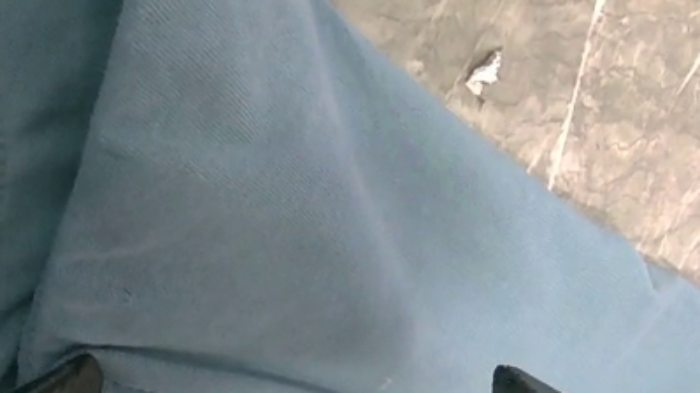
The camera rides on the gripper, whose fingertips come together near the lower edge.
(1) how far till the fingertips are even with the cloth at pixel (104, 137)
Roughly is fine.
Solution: 2 cm.
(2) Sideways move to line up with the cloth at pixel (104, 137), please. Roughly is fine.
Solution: Something like 3 cm left.
